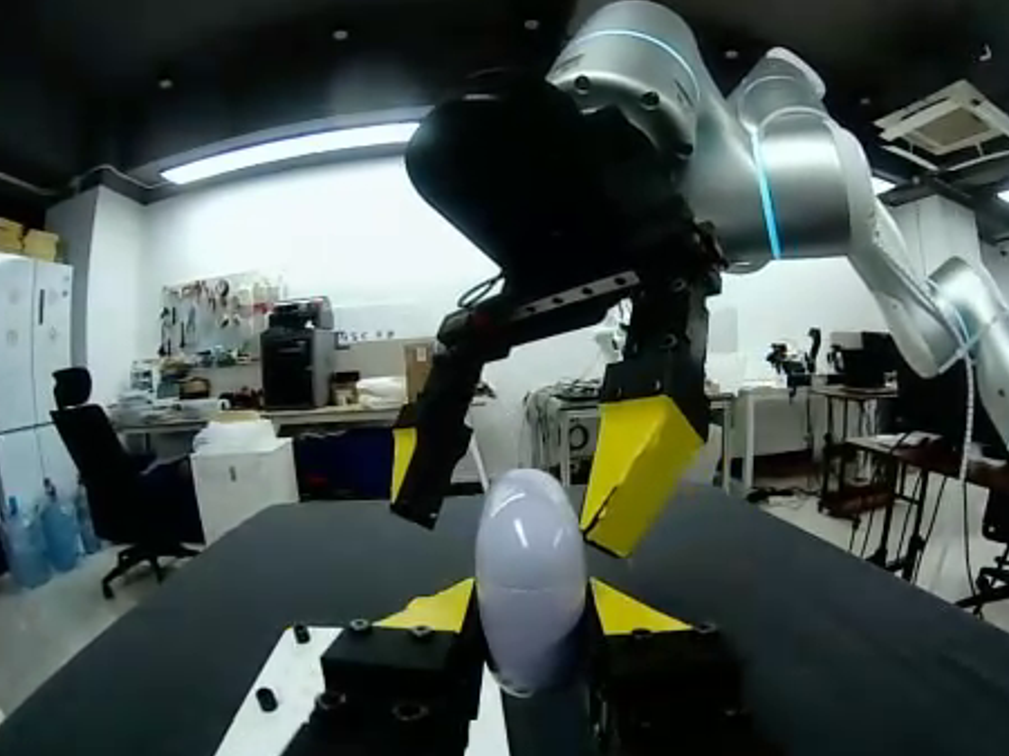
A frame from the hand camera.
Measured across, the earbud case at (530, 564) comes to 1.0 inches.
